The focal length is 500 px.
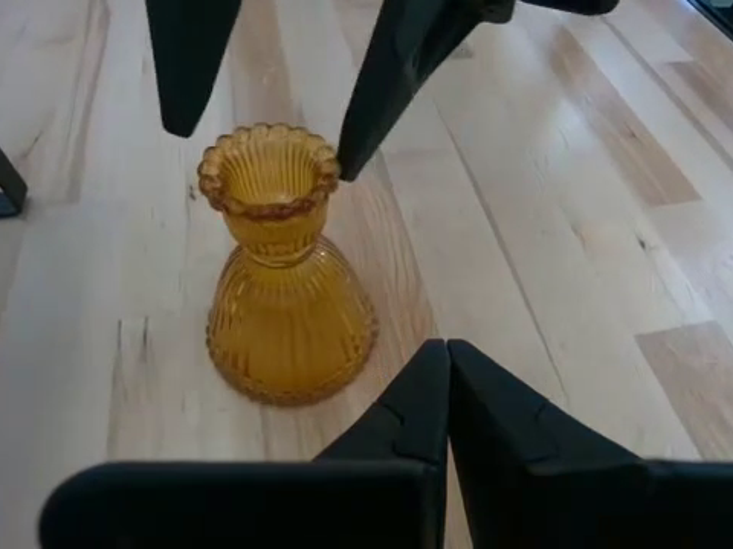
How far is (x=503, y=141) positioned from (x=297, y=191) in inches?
7.54

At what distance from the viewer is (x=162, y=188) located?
26.9 centimetres

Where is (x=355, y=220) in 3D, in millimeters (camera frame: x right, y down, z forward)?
(-5, -28, 261)

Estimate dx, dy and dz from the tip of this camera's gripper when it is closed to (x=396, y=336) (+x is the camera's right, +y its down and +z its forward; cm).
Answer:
(-0.5, 0.8, 11.3)

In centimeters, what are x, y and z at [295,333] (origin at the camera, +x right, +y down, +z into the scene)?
(-2.6, 2.2, 18.4)

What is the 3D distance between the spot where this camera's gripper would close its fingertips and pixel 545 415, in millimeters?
41

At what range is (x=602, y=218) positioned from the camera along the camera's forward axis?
270mm

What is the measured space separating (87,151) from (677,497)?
31.6 centimetres

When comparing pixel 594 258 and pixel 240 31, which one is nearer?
pixel 594 258

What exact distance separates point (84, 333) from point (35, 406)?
3.3 cm

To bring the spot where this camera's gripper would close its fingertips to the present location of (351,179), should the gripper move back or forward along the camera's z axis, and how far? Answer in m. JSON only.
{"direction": "forward", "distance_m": 0.059}

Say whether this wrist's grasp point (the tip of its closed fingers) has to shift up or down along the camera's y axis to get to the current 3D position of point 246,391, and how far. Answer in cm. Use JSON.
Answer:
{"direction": "down", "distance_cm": 2.7}

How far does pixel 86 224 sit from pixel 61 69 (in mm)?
139

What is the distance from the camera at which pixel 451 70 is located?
0.349 metres

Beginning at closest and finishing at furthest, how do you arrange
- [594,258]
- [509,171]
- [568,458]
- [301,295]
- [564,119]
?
[568,458], [301,295], [594,258], [509,171], [564,119]

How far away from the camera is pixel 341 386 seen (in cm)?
20.4

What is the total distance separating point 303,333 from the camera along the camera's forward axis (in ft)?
0.607

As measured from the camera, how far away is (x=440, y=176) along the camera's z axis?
0.932ft

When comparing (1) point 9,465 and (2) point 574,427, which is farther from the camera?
(1) point 9,465

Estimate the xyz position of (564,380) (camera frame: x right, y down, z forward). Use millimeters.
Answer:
(87, 47, 210)

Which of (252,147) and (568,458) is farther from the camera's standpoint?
(252,147)

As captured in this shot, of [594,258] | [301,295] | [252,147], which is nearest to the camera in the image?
[252,147]

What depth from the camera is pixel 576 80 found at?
0.352 meters

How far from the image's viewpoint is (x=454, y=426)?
87mm

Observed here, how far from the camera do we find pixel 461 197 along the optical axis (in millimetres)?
275

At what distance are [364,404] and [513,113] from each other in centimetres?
22.4

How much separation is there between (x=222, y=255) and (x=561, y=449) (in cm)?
21.1
